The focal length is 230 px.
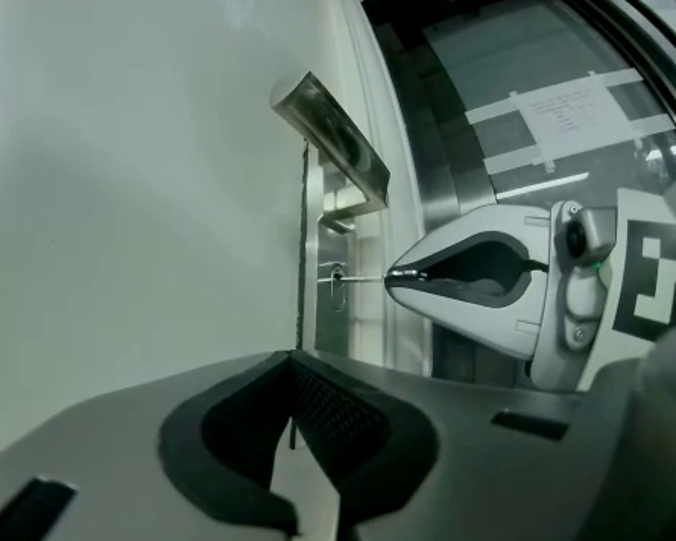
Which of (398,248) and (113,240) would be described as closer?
(113,240)

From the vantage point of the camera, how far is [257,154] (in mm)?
144

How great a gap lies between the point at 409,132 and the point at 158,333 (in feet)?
2.186

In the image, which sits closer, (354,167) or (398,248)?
(354,167)

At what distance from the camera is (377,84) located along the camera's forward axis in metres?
0.330

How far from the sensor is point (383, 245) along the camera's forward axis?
0.248 m

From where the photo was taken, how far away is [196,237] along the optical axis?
10.4 cm

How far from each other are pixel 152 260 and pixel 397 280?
0.493 feet

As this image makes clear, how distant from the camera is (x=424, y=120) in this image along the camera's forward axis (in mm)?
531

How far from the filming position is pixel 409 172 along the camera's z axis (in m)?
0.327

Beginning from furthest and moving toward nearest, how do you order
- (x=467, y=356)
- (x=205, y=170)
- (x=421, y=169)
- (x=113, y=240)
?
(x=421, y=169) > (x=467, y=356) > (x=205, y=170) > (x=113, y=240)

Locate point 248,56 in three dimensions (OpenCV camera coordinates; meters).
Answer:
(-0.069, -0.185, 0.137)

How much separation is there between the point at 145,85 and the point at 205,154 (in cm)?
5.5

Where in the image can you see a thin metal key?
[366,278]

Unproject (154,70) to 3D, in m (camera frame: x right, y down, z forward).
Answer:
(-0.100, -0.114, 0.073)

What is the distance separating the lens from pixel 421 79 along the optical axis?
65.7cm

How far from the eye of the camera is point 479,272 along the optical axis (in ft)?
0.541

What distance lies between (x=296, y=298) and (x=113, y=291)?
0.120 metres
